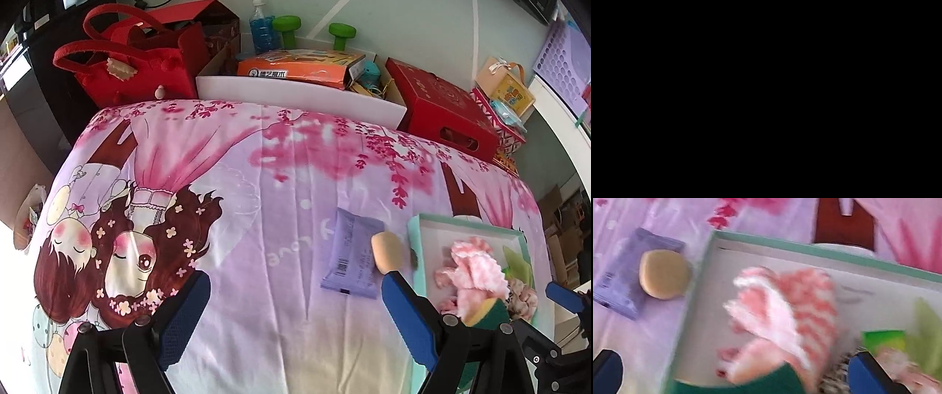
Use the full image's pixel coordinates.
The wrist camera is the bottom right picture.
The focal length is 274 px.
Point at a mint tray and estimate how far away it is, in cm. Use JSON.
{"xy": [839, 255], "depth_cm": 25.8}
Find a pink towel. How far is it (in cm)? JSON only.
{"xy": [790, 315], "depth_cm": 17.7}
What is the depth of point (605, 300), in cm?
26.1
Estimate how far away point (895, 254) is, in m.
0.285
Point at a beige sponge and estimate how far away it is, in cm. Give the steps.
Location: (665, 275)
Endpoints: (665, 249), (665, 300)
Span in the image = 300 - 249 = 51 px
True span ≈ 5.0 cm
Distance = focal length × true span / span in the image = 274 × 5.0 / 51 = 26.9 cm
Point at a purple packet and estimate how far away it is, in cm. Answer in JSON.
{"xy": [628, 277], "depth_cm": 25.4}
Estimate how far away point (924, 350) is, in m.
0.192
